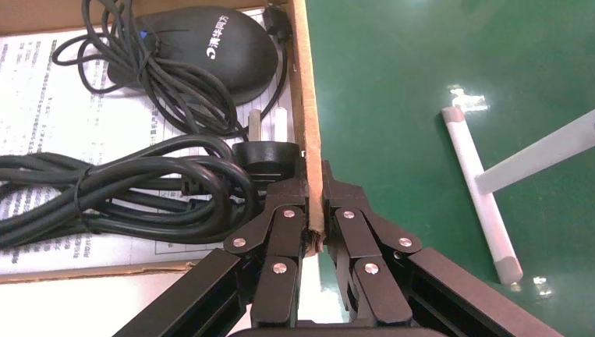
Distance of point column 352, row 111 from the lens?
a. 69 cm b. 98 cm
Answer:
b
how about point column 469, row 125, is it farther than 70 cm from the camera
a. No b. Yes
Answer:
b
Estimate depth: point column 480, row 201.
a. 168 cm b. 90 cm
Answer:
b
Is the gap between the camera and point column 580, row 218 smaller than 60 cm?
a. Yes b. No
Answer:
b
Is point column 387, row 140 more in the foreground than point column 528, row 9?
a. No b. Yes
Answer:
b
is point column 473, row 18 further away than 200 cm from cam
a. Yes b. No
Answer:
b
